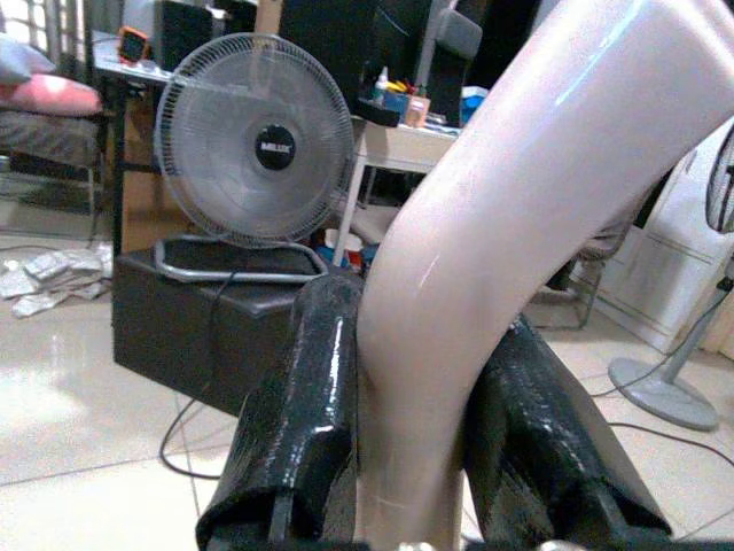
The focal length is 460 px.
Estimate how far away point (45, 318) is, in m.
1.15
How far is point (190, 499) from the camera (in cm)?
83.2
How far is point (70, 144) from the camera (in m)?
1.40
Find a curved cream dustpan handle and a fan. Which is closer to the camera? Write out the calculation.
Curved cream dustpan handle: pixel (450, 281), depth ≈ 6.2 cm
Fan: pixel (256, 140), depth ≈ 92.3 cm
Depths: 6.2 < 92.3
Answer: curved cream dustpan handle
